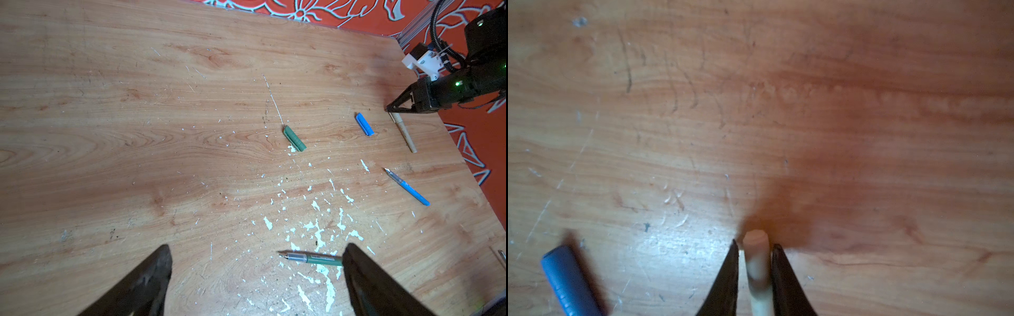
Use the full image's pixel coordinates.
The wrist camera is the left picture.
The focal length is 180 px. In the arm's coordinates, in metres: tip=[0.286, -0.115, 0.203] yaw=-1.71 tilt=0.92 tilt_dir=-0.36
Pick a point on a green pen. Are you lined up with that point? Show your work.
Green pen: pixel (312, 258)
Spot straight below the gripper: (219, 244)
Offset right in the image ≈ 0.147 m
Offset up in the image ≈ -0.022 m
Image right, in the arm's axes = (cos(yaw), sin(yaw)) = (cos(-1.71), sin(-1.71)) = (-0.139, -0.990)
Image up, in the arm's axes = (-sin(yaw), cos(yaw)) = (0.990, -0.139)
Move = offset right × image right + offset up × image up = 0.147 × (-0.139, -0.990) + (-0.022) × (0.990, -0.139) = (-0.042, -0.142) m
Goal = tip + move = (0.286, -0.115) + (-0.042, -0.142) = (0.244, -0.257) m
Distance to move = √((-0.042)² + (-0.142)²) = 0.148 m
Lined up (within 0.02 m)? 0.148 ≥ 0.02, so no
